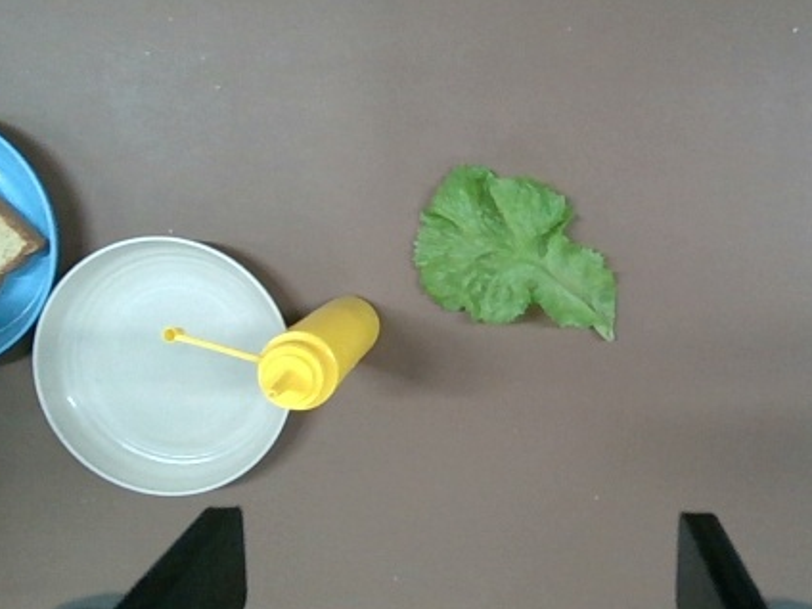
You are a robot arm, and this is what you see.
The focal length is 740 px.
does the yellow mustard bottle fall within 13 cm of gripper tips

No.

In gripper terms, how much left/right and up/down until the tool tip points at the ruffled green lettuce leaf in cm?

1.2 cm right and 1.9 cm up, roughly.

By how much should the gripper move forward to bring its tips level with the ruffled green lettuce leaf in cm?

39.1 cm forward.

